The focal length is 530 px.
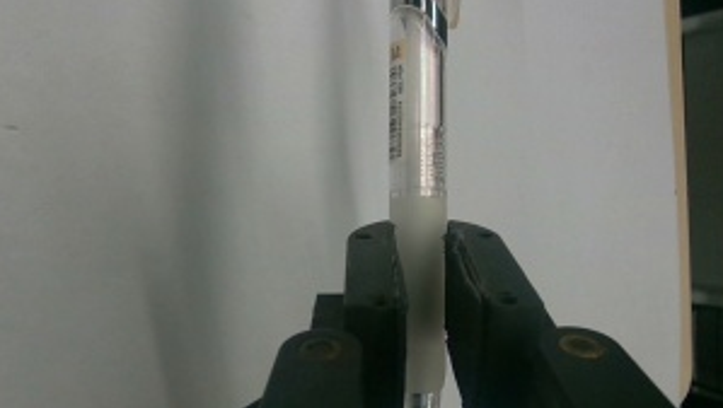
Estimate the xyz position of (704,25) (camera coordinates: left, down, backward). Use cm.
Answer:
(-80.7, -41.9, -123.6)

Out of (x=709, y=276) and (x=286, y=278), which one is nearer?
(x=286, y=278)

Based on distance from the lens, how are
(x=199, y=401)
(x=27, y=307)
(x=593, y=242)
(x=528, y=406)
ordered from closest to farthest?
1. (x=528, y=406)
2. (x=27, y=307)
3. (x=199, y=401)
4. (x=593, y=242)

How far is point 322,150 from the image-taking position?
16.2 cm

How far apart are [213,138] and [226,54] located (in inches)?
0.91

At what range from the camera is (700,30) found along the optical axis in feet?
4.073

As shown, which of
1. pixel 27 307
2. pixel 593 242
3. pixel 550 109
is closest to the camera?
pixel 27 307

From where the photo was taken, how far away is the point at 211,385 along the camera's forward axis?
0.452ft

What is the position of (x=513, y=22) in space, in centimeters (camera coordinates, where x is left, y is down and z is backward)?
(-6.5, -7.7, -22.8)

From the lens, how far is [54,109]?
116 mm

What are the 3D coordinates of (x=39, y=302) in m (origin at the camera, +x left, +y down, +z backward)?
(0.069, 0.021, -0.113)

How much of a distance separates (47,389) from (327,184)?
0.090 metres

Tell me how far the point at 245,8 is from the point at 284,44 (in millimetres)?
14

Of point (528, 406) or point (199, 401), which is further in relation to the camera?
point (199, 401)

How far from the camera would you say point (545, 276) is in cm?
24.2

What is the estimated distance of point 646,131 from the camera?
0.312 metres

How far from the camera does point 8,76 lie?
11.1 centimetres

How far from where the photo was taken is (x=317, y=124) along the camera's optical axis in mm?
161

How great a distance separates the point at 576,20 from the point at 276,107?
18.2 cm

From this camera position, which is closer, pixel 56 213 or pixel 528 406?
pixel 528 406

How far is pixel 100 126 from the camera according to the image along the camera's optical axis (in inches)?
4.79

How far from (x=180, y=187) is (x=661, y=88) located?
0.307m

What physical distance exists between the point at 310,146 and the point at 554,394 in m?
0.114
